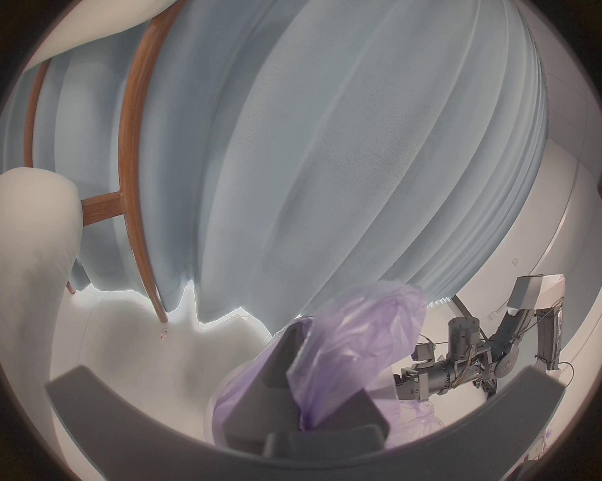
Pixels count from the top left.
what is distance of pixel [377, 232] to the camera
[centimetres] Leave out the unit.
38.2
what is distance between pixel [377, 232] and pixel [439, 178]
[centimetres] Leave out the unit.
19.7
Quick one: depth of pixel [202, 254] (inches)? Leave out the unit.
10.7
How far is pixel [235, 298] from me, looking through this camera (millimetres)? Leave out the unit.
448
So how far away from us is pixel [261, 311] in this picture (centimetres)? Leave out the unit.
46.3
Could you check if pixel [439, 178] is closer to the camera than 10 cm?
No
